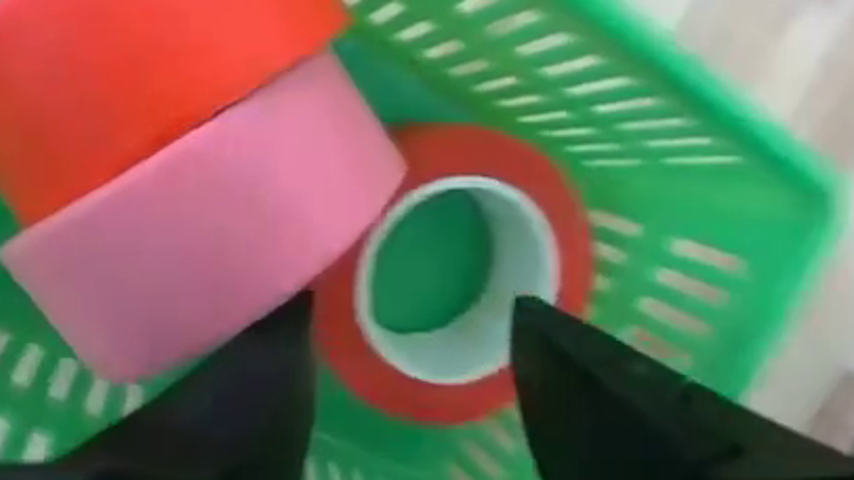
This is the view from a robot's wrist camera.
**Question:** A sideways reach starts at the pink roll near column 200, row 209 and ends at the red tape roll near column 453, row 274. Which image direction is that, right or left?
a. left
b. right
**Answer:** b.

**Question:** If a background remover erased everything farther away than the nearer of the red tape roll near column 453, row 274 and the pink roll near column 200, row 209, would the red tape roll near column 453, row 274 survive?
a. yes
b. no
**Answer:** b.

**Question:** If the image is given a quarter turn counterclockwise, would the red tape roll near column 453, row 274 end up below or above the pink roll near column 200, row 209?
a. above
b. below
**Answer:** a.

